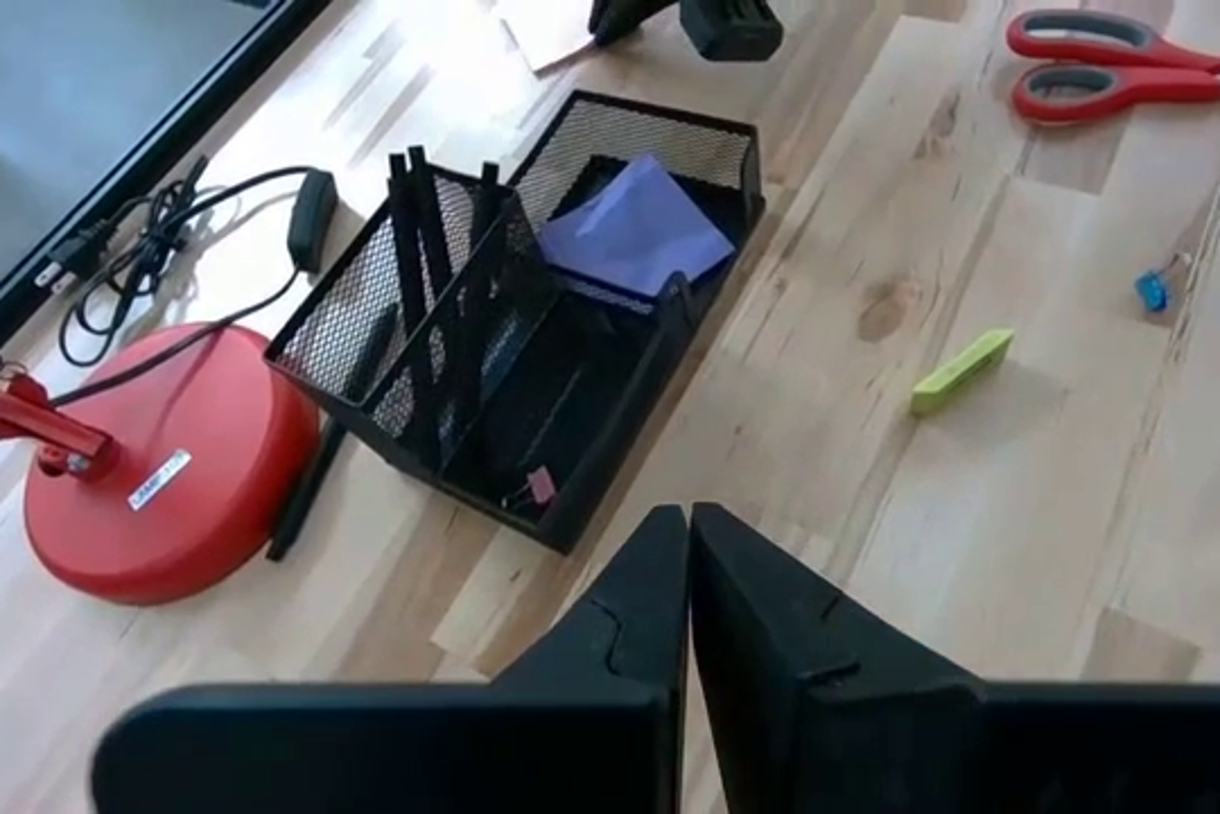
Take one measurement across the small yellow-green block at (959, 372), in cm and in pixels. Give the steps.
True size ≈ 5.2 cm
Edges: (912, 409), (1012, 332)
Apparent size = √((1012 − 912)² + (409 − 332)²) = 126 px
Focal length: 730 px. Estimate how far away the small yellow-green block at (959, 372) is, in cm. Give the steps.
Depth = focal length × true size / apparent size = 730 × 5.2 / 126 = 30.1 cm
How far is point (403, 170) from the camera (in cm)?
28.1
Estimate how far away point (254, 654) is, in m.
0.32
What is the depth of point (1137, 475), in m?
0.28
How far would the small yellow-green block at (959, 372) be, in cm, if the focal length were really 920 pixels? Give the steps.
Depth = focal length × true size / apparent size = 920 × 5.2 / 126 = 38.0 cm
